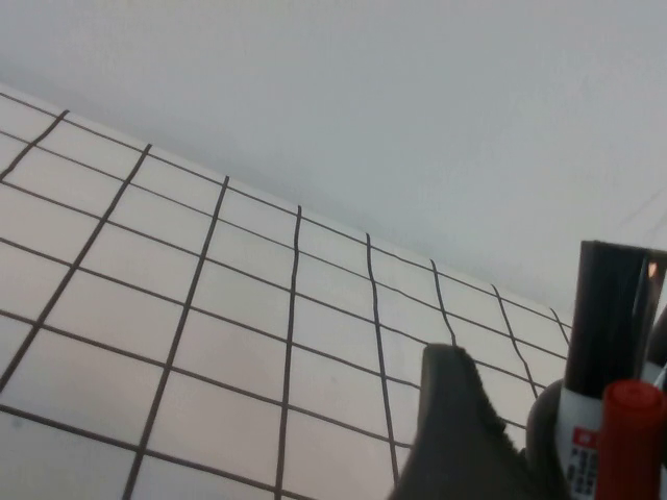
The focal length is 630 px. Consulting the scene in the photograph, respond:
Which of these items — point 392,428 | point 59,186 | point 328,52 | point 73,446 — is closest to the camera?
point 73,446

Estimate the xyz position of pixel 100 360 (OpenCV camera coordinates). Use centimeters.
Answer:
(-8.5, 3.8, 23.8)

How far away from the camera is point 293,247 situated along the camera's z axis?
0.376 meters

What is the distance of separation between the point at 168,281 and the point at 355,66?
6.59 inches

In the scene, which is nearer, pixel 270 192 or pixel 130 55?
pixel 130 55

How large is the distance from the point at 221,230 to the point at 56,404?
16.0 centimetres

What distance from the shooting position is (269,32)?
1.170 ft

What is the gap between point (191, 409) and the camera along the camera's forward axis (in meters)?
0.237

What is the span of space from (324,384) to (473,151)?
7.52 inches

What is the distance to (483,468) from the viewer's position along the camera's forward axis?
0.070m

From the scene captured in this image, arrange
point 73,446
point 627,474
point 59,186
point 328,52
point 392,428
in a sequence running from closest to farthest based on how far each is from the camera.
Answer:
1. point 627,474
2. point 73,446
3. point 392,428
4. point 59,186
5. point 328,52

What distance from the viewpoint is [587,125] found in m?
0.385

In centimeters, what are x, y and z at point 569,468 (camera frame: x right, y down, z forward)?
(4.8, 4.2, 12.7)

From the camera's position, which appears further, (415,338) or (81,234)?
(415,338)

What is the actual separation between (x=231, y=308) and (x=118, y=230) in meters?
0.071

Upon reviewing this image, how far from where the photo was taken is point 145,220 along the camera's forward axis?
0.332 meters

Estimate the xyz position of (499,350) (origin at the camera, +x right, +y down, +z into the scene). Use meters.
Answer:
(0.103, 0.055, 0.379)

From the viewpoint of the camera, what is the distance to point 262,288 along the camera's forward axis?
32.6 centimetres

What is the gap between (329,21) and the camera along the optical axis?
0.353 m

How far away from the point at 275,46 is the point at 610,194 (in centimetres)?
23.2

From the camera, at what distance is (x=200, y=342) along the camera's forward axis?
0.271m

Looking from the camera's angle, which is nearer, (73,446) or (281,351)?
(73,446)

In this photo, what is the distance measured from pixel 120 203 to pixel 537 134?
0.814ft
